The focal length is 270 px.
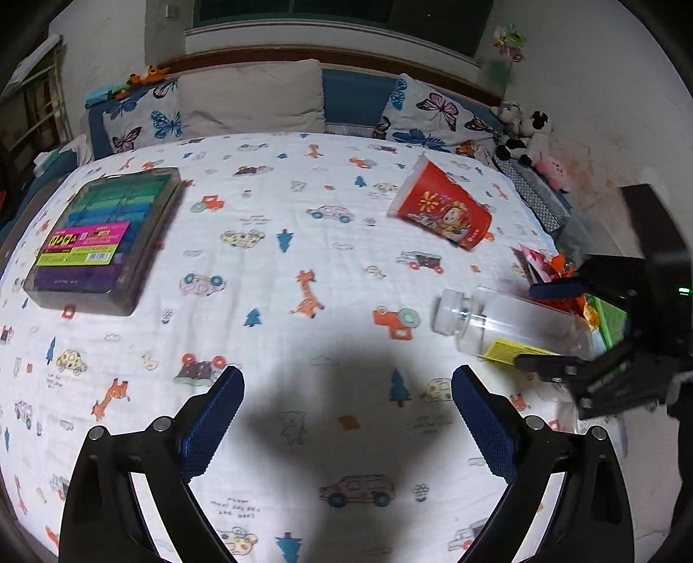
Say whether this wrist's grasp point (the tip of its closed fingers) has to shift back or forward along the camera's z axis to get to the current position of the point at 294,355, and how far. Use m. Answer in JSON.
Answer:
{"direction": "forward", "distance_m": 0.076}

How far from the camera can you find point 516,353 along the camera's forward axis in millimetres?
193

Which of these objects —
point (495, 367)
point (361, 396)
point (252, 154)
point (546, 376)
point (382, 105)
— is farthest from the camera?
point (382, 105)

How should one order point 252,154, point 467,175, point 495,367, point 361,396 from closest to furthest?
point 361,396
point 495,367
point 252,154
point 467,175

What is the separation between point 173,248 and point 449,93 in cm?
144.5

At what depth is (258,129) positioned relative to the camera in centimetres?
82.4

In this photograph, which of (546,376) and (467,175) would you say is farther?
(467,175)

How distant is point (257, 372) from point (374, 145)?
445 millimetres

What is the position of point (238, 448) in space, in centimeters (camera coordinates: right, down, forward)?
(-7.7, 11.0, 15.7)

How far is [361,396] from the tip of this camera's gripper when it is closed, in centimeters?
8.0

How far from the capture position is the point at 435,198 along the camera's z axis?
26.9 centimetres

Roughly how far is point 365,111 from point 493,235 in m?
0.96

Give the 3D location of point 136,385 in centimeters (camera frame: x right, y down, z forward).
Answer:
(-17.4, 7.6, 16.2)

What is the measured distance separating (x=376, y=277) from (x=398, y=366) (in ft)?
0.30

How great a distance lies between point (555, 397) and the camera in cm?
21.5

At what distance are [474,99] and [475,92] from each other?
0.05 m

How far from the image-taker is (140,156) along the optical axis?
1.135ft

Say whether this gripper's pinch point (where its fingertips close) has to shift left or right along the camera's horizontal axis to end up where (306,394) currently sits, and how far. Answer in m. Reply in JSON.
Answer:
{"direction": "left", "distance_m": 0.029}

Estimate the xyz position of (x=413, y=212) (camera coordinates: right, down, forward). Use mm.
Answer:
(79, -95, 291)

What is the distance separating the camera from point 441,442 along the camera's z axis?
0.593 feet

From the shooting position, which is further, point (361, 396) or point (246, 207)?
point (246, 207)

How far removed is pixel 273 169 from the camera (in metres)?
0.35

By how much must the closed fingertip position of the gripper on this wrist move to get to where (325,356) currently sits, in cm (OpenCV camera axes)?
(-1.6, 1.5, 7.9)

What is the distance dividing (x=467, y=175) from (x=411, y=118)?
2.273 feet

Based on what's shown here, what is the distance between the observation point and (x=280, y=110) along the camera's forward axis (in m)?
0.81

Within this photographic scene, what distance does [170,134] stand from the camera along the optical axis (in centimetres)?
76.4

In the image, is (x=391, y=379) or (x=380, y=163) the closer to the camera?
(x=391, y=379)
